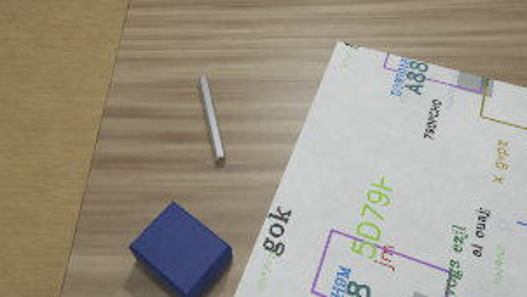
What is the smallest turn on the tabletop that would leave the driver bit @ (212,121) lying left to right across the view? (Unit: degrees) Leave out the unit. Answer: 76
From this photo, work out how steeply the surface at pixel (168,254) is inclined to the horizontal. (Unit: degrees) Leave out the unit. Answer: 0
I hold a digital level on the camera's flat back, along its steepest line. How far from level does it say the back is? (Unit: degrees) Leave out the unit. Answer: 32
